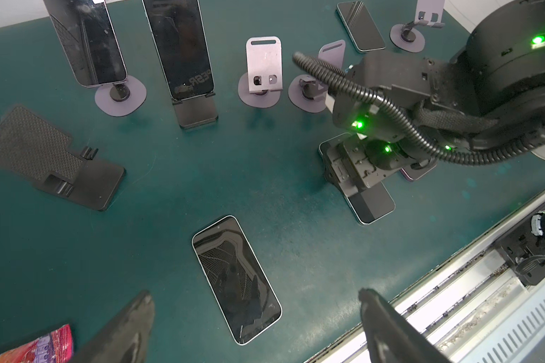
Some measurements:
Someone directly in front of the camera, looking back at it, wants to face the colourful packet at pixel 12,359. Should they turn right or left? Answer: right
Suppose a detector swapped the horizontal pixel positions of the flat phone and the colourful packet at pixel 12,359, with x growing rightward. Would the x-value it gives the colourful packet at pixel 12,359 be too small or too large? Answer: too large
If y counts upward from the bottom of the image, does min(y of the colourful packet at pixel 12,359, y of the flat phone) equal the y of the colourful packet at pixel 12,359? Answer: yes
